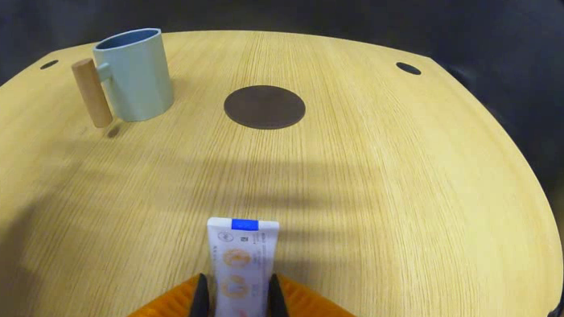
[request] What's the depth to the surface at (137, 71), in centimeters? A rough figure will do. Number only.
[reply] 21
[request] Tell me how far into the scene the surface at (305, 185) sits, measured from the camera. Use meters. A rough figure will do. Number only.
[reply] 0.20
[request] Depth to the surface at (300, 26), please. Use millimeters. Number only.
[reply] 494
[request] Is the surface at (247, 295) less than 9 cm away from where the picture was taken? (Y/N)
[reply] N
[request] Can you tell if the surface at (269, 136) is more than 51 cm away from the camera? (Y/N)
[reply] N
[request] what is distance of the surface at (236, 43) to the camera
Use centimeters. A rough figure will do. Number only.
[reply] 43
